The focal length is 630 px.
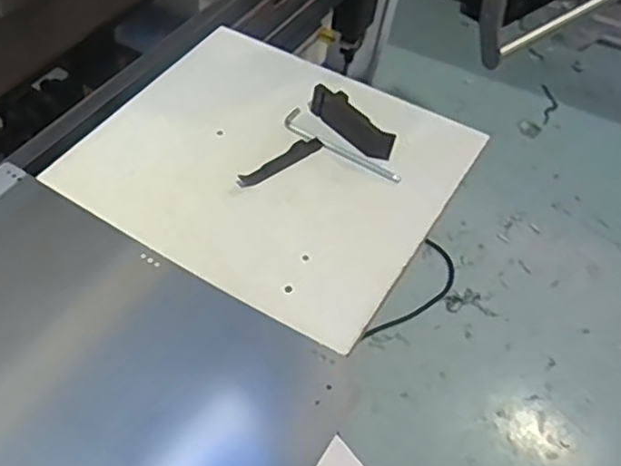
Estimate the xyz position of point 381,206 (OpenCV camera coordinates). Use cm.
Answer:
(9.0, -3.6, 89.1)

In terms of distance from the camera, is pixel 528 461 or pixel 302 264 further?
pixel 528 461

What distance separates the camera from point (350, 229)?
86.5 centimetres

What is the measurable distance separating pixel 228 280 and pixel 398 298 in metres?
1.17

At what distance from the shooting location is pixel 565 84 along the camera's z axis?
2629mm

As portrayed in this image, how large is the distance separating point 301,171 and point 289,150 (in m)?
0.04

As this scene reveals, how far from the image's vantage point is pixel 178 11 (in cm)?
153.4

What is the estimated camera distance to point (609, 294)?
2004 millimetres

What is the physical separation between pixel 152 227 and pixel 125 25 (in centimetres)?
89.9

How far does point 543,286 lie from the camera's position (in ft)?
6.63

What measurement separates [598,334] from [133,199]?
4.959 feet

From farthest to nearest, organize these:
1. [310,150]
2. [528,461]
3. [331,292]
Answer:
[528,461]
[310,150]
[331,292]

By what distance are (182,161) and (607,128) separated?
2083 mm

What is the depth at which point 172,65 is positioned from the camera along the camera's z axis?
43.43 inches

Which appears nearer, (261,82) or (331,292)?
(331,292)

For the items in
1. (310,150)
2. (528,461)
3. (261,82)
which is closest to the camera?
(310,150)

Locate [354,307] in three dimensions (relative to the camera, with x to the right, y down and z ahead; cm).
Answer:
(4.8, 9.2, 78.7)

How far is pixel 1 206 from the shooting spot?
0.83m

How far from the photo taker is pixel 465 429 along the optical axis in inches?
66.60

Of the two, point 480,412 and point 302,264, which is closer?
point 302,264

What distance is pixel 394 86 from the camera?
8.605 ft

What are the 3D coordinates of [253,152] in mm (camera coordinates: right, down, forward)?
(-88, -118, 926)

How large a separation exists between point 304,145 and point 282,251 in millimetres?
189
